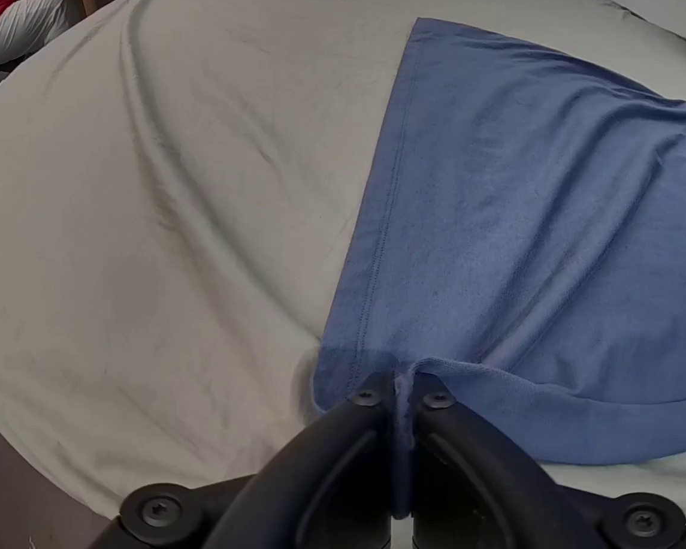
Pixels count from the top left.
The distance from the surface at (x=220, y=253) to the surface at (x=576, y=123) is 335 millimeters.
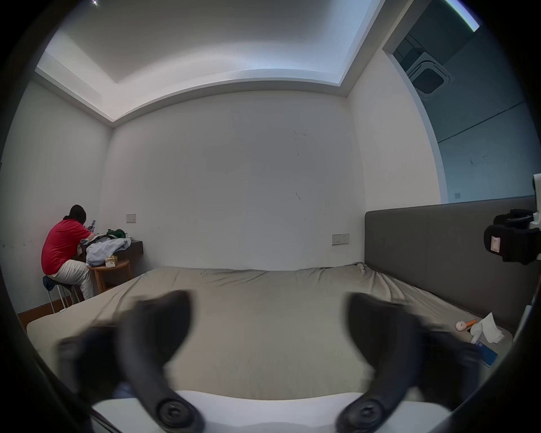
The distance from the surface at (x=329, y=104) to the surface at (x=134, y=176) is 2333 millimeters.
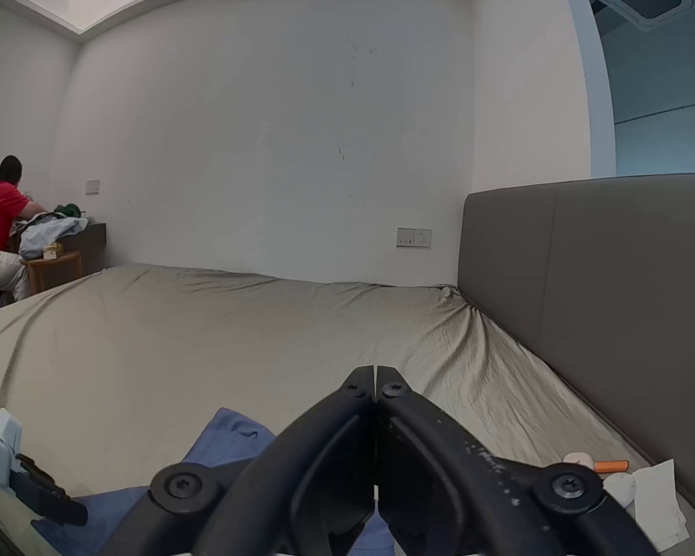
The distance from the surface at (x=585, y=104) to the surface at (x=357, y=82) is 1097 millimeters.
